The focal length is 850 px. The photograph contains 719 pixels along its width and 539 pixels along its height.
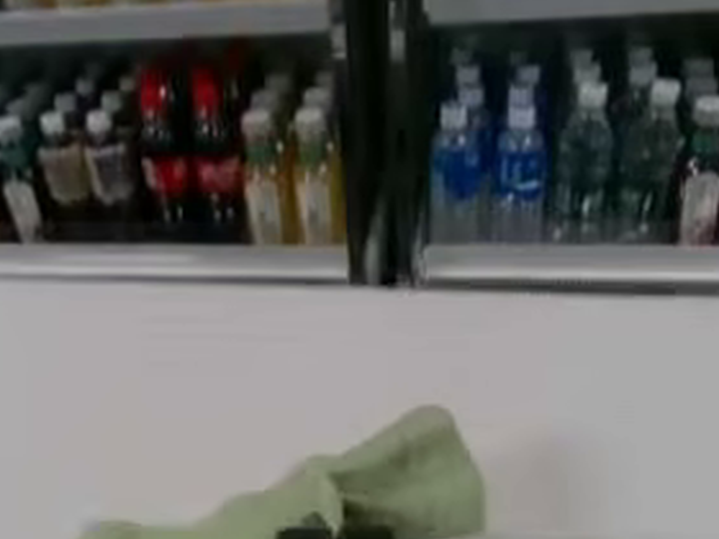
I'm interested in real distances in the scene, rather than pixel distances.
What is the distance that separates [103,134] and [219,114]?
16.7cm

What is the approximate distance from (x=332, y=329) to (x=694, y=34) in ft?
3.36

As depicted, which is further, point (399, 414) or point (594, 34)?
point (594, 34)

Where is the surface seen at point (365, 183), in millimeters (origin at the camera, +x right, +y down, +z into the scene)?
(6, -101, 1043)

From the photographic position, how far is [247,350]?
34.8 cm

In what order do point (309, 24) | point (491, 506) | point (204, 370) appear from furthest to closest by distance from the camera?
point (309, 24) > point (204, 370) > point (491, 506)

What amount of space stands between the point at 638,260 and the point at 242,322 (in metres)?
0.80

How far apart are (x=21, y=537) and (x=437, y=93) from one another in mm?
948

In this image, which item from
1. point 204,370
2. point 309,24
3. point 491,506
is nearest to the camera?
point 491,506

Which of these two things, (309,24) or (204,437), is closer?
(204,437)

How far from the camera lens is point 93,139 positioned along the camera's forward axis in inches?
45.74

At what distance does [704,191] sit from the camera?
1072 mm

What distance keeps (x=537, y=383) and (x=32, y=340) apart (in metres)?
0.21

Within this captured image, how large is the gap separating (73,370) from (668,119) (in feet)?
2.88

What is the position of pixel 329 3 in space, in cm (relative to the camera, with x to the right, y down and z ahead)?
(-3.5, -28.9, 96.9)

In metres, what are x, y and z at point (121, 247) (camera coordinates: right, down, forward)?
(-0.343, -0.030, 1.216)

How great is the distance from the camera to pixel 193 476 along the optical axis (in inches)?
11.54

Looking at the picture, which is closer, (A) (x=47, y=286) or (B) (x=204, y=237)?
(A) (x=47, y=286)

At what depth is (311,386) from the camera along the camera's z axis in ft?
1.07

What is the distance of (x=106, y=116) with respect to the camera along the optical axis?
45.98 inches

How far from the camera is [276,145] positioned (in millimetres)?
1141

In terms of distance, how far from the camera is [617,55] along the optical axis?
117.6 cm

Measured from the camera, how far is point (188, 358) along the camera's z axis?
0.35 metres
